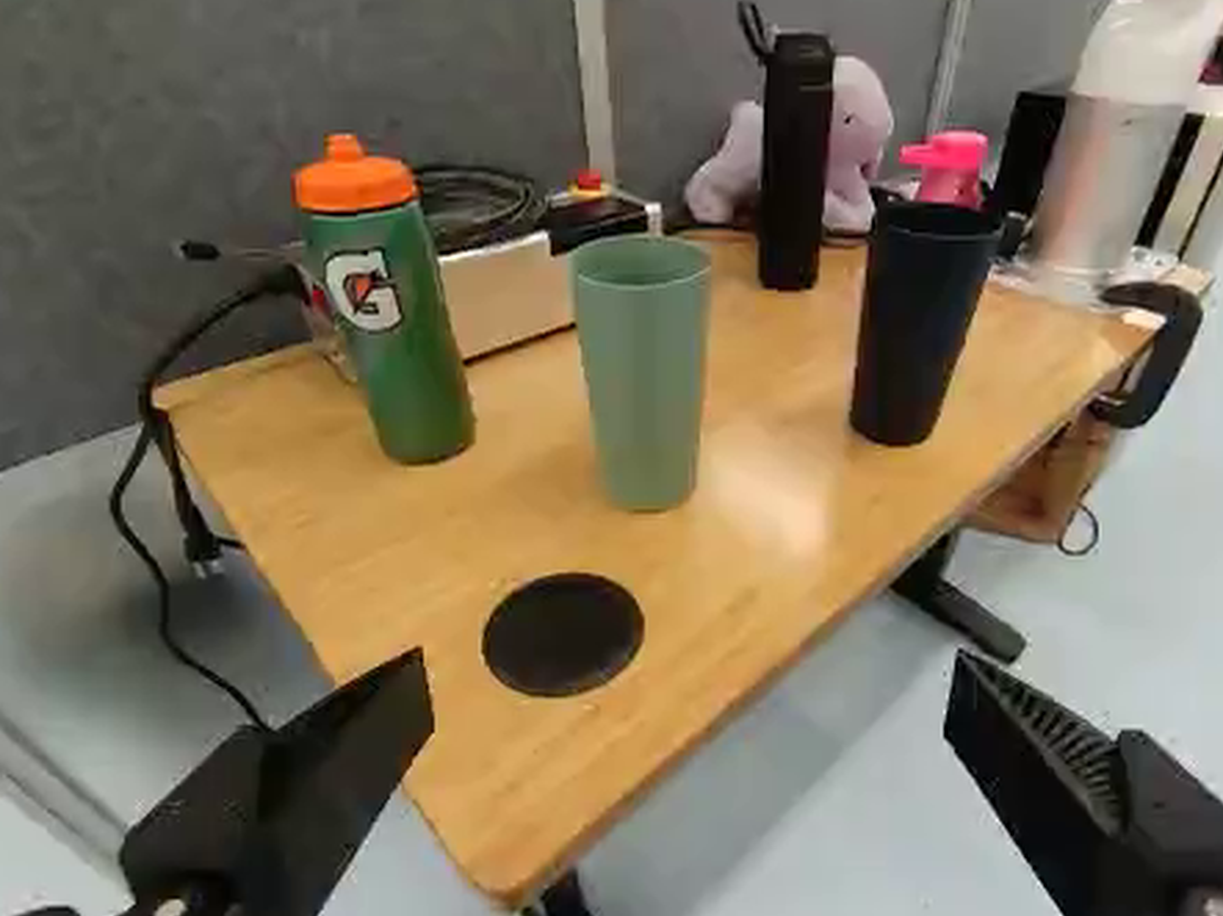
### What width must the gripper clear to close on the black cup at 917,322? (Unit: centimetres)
7.3

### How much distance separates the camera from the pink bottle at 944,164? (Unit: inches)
25.4

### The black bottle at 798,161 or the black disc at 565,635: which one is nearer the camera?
black disc

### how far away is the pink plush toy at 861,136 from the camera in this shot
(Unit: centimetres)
82.6

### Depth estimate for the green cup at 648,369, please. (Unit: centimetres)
39.3

